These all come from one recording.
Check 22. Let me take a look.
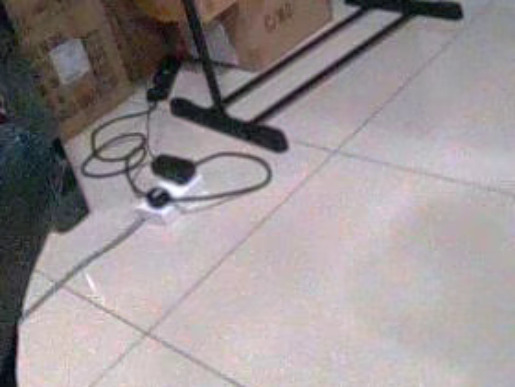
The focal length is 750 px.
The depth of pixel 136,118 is 1.73 m.
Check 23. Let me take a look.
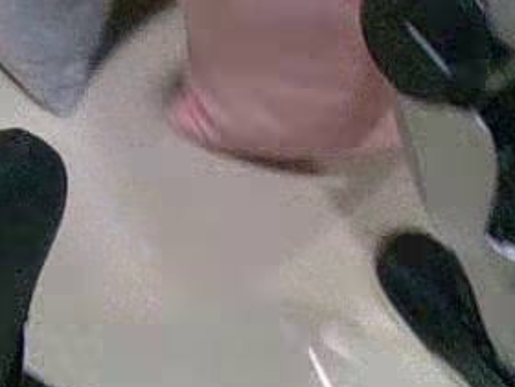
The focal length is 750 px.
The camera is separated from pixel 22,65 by 0.65 m.
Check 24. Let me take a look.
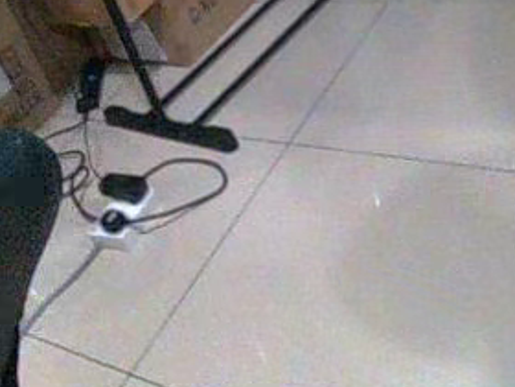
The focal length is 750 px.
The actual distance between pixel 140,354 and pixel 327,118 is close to 0.56 m.
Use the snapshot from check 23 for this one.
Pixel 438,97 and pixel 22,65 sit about 0.41 m from each other.
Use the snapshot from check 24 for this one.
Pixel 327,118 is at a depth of 1.42 m.
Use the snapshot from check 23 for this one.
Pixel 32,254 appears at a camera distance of 0.09 m.
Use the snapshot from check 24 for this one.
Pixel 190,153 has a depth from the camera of 1.45 m.
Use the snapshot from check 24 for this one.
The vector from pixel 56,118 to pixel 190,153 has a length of 0.40 m.
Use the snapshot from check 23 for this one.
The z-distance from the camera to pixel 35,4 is 0.60 m.
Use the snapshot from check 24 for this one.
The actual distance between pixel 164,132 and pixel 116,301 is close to 0.40 m.
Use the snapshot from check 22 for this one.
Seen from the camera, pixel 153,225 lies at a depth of 1.41 m.
